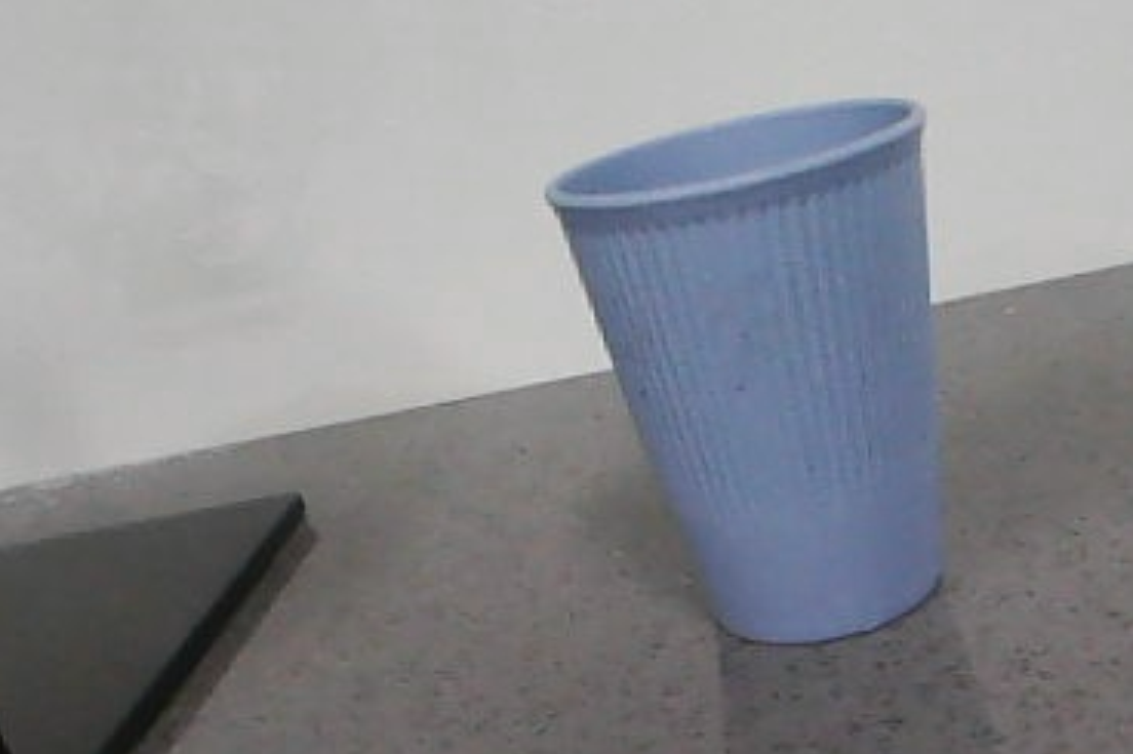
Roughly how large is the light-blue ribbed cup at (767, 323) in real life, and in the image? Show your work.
Actual size ≈ 12.2 cm
Edge pixels: (727, 120), (831, 639)
Size in the image = √((831 - 727)² + (639 - 120)²) = 529 px
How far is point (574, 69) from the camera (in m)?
0.548
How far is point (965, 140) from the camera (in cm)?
55.2
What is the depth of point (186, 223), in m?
0.572
